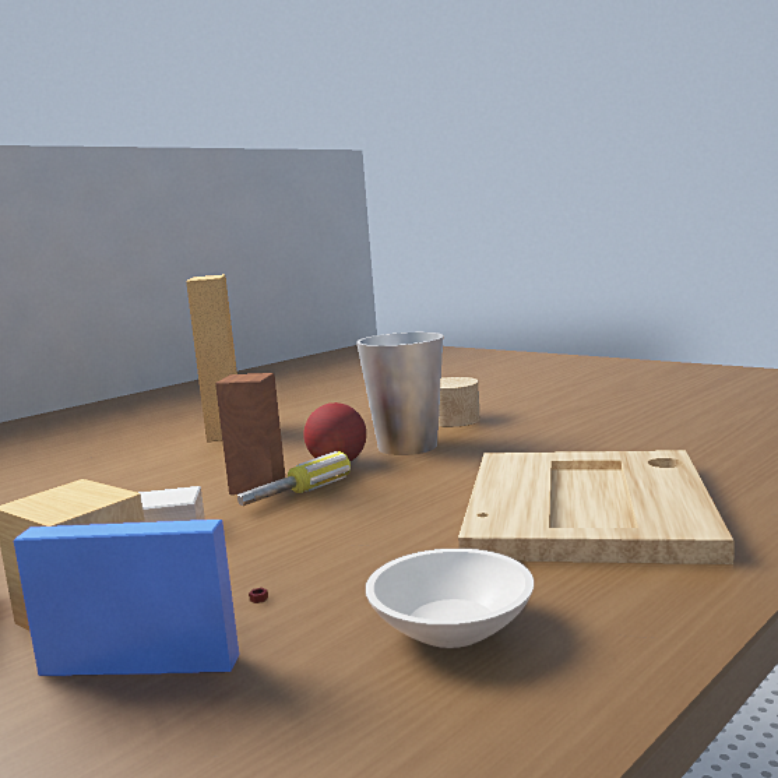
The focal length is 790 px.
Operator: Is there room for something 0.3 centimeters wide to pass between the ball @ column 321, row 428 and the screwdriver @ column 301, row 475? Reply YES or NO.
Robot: YES.
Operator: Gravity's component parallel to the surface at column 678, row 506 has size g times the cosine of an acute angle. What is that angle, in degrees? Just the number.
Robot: 90
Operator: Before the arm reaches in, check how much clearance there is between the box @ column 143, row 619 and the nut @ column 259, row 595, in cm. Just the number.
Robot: 5.6
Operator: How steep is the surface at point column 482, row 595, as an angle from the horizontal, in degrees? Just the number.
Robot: 40
